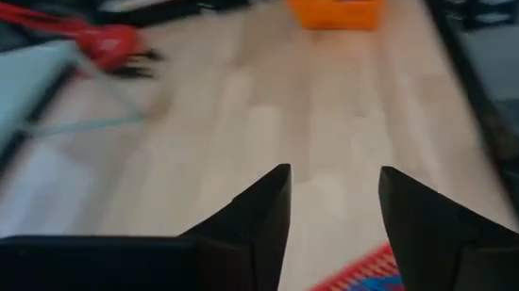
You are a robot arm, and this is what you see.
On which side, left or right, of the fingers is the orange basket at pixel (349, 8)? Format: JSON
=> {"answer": "right"}
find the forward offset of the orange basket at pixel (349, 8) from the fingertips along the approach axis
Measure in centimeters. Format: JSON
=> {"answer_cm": 41}
